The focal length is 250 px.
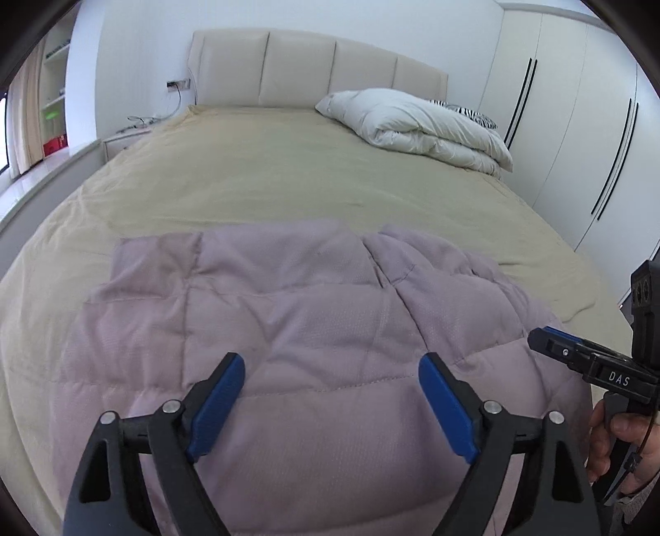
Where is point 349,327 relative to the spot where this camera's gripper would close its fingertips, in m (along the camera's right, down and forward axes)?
(0.011, -0.010, 0.014)

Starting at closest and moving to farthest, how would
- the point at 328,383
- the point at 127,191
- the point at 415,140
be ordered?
the point at 328,383, the point at 127,191, the point at 415,140

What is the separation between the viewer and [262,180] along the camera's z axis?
464 millimetres

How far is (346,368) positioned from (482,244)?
1.579ft

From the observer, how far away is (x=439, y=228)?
46.7cm

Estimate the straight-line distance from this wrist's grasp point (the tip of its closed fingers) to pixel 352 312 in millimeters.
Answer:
31

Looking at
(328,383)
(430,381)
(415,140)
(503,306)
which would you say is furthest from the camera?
(415,140)

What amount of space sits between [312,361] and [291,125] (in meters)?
1.10

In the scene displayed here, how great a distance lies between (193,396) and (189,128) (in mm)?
1116

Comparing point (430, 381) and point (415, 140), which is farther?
point (415, 140)

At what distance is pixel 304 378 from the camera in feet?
0.39

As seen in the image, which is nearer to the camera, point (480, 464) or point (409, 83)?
point (480, 464)

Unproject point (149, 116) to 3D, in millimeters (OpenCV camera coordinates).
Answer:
(-1289, -1191, 1129)

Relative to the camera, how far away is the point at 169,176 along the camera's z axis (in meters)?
0.43

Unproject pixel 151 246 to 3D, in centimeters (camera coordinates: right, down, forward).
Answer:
(-14.2, -3.0, 16.1)

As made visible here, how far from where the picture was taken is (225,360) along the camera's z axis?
101 millimetres

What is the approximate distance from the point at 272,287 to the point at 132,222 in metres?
0.32

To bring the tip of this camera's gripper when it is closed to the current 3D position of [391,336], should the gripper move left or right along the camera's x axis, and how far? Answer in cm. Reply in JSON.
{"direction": "right", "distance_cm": 3.6}

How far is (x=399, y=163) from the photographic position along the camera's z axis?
76.4 centimetres

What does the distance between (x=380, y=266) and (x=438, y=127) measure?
98.1 cm

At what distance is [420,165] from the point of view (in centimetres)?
82.4

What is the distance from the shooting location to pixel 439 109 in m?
0.82

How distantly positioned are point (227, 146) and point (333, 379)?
0.72 metres

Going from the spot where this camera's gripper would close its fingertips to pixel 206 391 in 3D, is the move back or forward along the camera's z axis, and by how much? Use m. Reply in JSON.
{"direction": "back", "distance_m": 0.053}

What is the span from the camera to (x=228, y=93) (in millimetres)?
1151

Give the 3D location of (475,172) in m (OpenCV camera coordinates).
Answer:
(0.707, -0.549, 1.001)

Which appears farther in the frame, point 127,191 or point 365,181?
point 365,181
